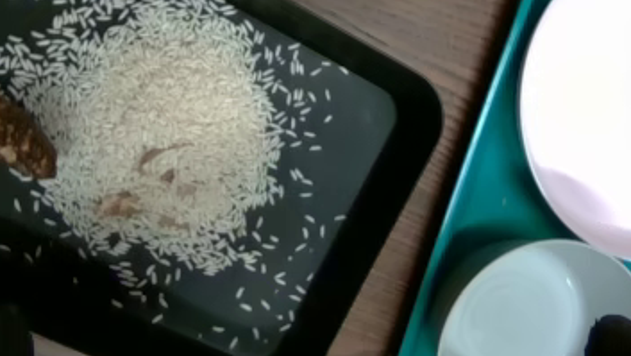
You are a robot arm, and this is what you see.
- If I'm looking through this camera, how far away is the spot at (301,321)? A rough figure will do.
- ~32cm.
- Estimate how far from the lens the spot at (79,156) is. A rough figure will do.
- ~29cm.
- What is the true 3D distance from the spot at (224,285) to the spot at (79,156)? A rough figure will do.
- ~10cm.
- What distance is the spot at (224,285) from the camera at? A rough figure will do.
- ~31cm.
- Can you tell how far the spot at (294,124) is from the camera? A rough figure will do.
- ~30cm.
